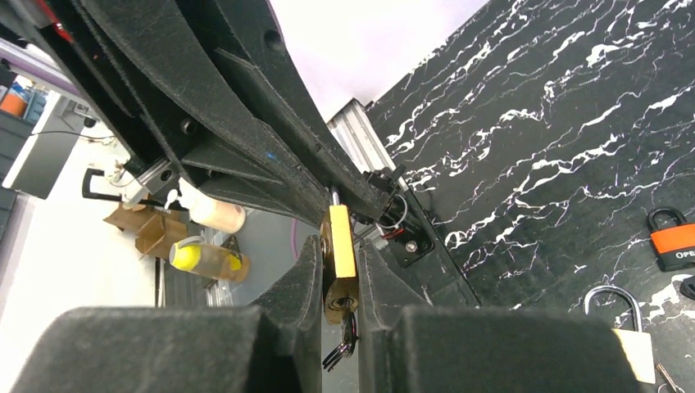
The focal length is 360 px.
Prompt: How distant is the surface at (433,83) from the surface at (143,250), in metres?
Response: 2.411 m

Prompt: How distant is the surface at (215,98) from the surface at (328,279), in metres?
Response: 0.070 m

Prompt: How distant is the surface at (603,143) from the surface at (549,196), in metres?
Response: 0.100 m

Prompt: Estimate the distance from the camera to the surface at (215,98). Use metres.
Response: 0.117 m

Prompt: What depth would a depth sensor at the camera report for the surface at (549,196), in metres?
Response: 0.502 m

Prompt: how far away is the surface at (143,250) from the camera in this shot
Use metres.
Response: 2.431 m

